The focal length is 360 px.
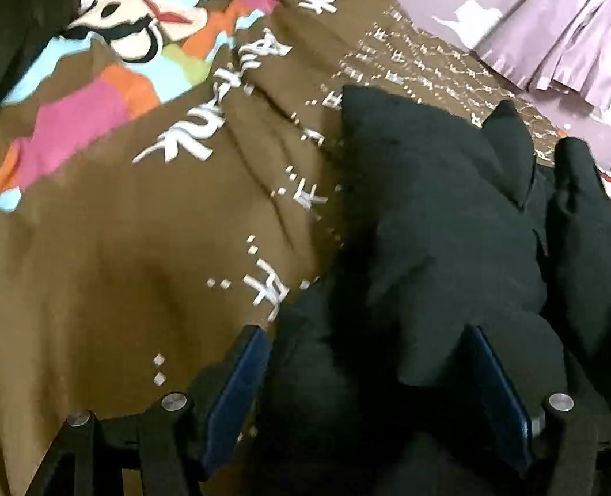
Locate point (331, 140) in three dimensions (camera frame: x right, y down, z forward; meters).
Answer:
(0.022, -0.099, 0.314)

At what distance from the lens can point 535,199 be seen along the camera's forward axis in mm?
328

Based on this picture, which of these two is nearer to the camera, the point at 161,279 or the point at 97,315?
the point at 97,315

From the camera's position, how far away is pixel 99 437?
2.63 inches

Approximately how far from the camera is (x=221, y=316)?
16.7cm

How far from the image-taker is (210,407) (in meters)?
0.076

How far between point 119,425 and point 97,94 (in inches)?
14.08

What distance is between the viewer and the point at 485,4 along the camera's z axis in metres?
0.794

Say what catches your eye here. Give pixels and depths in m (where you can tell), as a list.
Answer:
- brown bedspread [133,255]: 0.183 m
- big black garment [438,220]

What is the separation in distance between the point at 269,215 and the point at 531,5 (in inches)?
42.72

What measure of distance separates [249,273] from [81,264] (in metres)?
0.099

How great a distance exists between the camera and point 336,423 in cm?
12.1

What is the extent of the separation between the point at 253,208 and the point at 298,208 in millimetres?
31

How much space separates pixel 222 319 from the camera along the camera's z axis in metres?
0.166

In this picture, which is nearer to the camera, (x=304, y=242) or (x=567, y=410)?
(x=567, y=410)

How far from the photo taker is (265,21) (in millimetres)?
550

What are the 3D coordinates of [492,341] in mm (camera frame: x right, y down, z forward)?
(53, 28, 89)

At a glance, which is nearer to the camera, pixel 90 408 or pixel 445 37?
pixel 90 408
